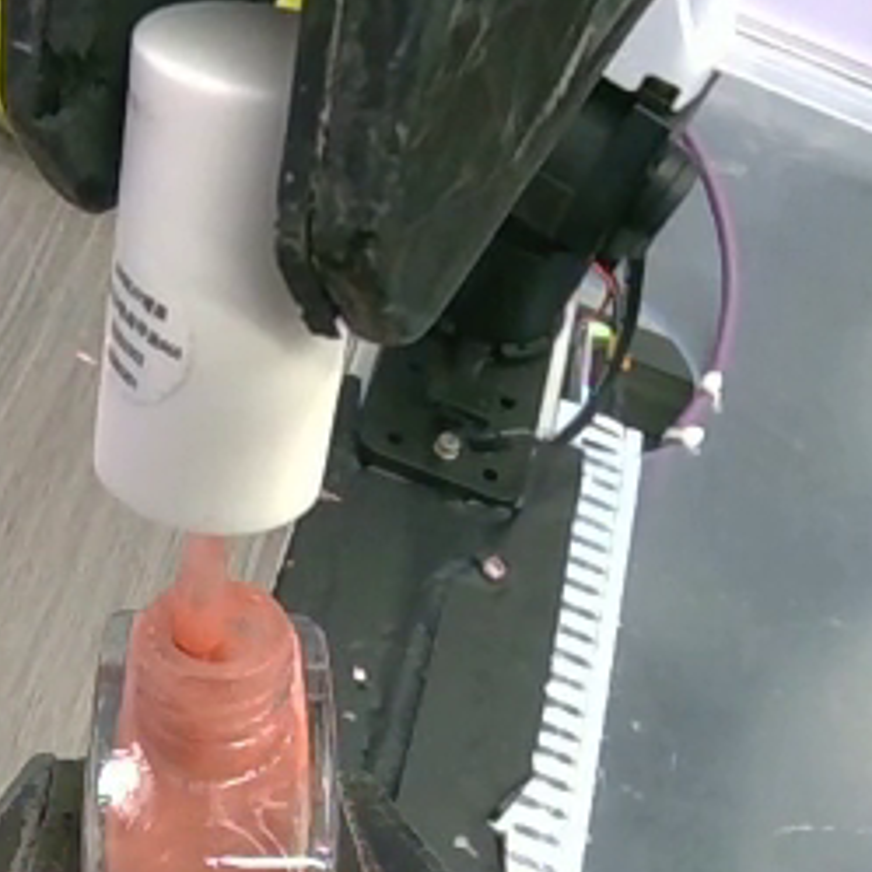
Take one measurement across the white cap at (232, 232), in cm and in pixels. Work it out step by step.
Actual size ≈ 3.2 cm
Endpoints: (209, 532), (250, 5)
Size in the image = √((250 − 209)² + (532 − 5)²) = 529 px
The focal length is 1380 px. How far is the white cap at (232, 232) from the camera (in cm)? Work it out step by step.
Depth = focal length × actual size ÷ size in the image = 1380 × 3.2 ÷ 529 = 8.3 cm
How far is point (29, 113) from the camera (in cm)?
7.9
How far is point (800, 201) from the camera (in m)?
0.690
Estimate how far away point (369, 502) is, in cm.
52.2
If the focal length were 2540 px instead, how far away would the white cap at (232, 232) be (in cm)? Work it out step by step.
Depth = focal length × actual size ÷ size in the image = 2540 × 3.2 ÷ 529 = 15.4 cm
